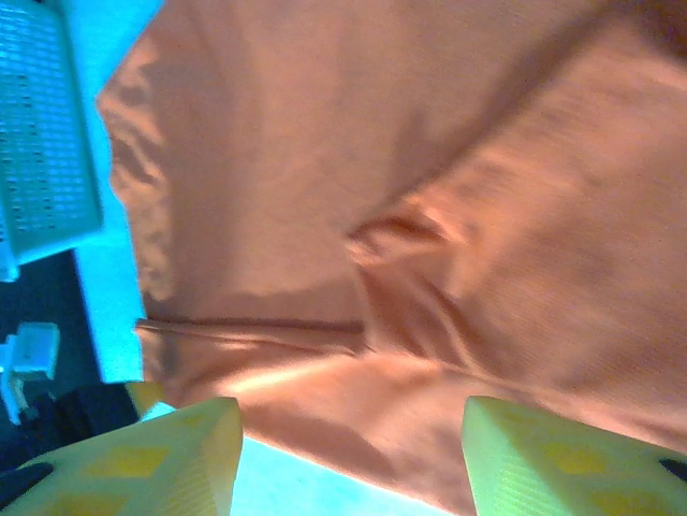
**Question:** Depth of the spot at x=56, y=160 from the viewer (inches)? Use a full sentence.
**Answer:** The depth at the spot at x=56, y=160 is 19.6 in.

**Question:** i need the depth for the spot at x=268, y=294
Answer in inches. Use a full sentence.
**Answer:** The distance between the lens and the spot at x=268, y=294 is 11.6 in.

**Question:** How far is the spot at x=319, y=71 from me, looking through this camera (inches)? Use a full sentence.
**Answer:** The depth of the spot at x=319, y=71 is 8.8 in.

**Question:** Depth reading at the spot at x=599, y=168 (inches)? Use a full sentence.
**Answer:** Along the camera's viewing axis, the spot at x=599, y=168 is 5.5 in out.

**Question:** Give the depth of the spot at x=184, y=391 relative to the camera. Answer in inches. Use a full sentence.
**Answer:** The spot at x=184, y=391 appears at a camera distance of 16.2 in.

**Question:** which is nearer, the spot at x=69, y=38 or the spot at x=540, y=155
Use a full sentence.
**Answer:** Comparing the spot at x=69, y=38 and the spot at x=540, y=155, the smaller distance from the camera belongs to the spot at x=540, y=155.

**Question:** If you measured straight from the spot at x=56, y=160 to the spot at x=599, y=168 with a ruler, what would you get (inches)? Use a full sentence.
**Answer:** The spot at x=56, y=160 and the spot at x=599, y=168 are 22.3 in apart.

